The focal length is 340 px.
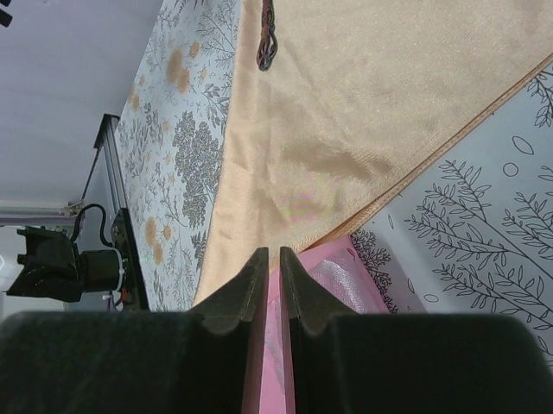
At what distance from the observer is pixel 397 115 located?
7.58 inches

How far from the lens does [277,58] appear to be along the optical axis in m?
0.277

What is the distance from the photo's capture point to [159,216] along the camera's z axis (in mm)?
444

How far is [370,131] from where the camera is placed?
0.207m

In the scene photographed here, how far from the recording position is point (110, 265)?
0.492 meters

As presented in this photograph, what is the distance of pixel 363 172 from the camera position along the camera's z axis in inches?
8.23

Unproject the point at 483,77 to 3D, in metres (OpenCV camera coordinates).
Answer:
(0.098, -0.064, 0.159)

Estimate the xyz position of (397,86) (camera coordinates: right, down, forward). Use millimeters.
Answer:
(70, -72, 195)

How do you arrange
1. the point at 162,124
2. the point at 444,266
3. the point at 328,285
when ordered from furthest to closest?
the point at 162,124 → the point at 444,266 → the point at 328,285

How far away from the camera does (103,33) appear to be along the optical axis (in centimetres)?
52.2

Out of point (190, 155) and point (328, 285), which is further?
point (190, 155)

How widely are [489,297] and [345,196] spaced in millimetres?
96

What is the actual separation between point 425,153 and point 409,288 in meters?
0.073

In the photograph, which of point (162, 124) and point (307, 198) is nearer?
point (307, 198)

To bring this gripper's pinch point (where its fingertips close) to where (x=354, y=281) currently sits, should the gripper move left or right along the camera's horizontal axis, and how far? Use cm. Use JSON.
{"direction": "right", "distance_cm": 4.2}

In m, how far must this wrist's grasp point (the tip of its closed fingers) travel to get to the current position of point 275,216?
0.120

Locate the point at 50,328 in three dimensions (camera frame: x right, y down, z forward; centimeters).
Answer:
(-2.2, 1.2, 3.3)

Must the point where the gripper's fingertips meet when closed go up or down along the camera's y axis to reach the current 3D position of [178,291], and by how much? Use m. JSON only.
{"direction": "down", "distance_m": 0.074}

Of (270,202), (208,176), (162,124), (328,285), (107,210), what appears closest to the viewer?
(328,285)

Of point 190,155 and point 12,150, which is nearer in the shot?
point 190,155

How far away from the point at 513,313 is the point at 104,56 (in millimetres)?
638

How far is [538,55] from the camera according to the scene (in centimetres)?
14.5

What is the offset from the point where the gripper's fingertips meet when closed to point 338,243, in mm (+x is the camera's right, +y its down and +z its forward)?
(39, 1, 58)

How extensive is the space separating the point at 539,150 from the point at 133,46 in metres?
0.592

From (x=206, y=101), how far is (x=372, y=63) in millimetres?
209

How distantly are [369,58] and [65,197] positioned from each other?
2.601 feet

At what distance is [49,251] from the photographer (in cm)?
43.7
